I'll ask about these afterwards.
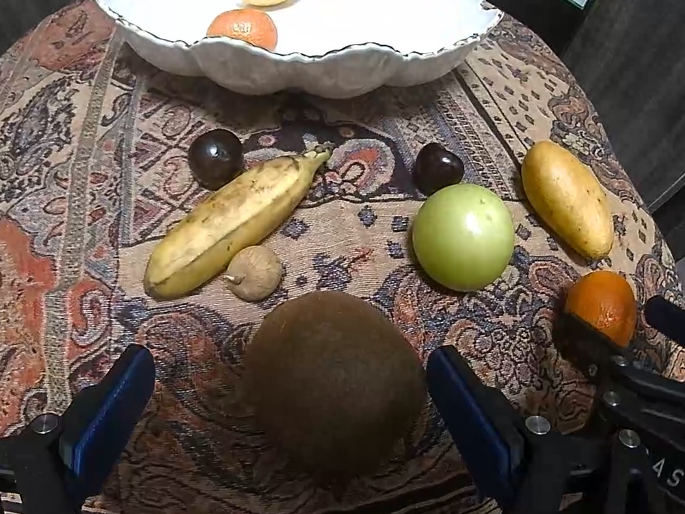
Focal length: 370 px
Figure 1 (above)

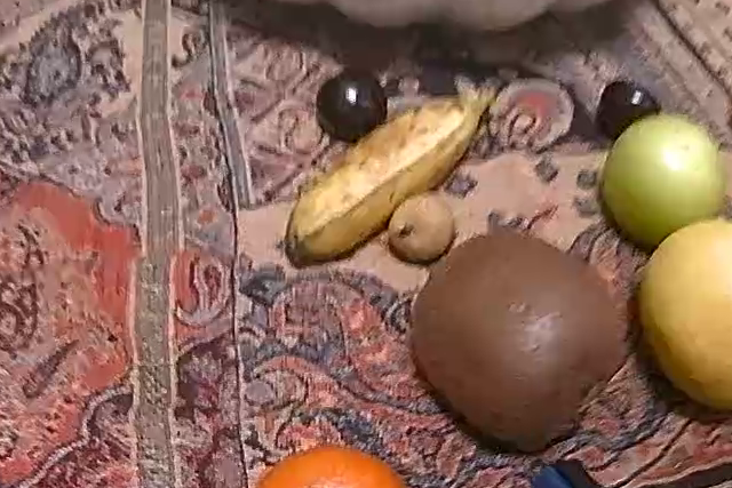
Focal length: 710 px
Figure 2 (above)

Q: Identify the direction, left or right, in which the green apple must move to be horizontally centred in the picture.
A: left
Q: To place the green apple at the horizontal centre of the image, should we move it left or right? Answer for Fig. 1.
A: left
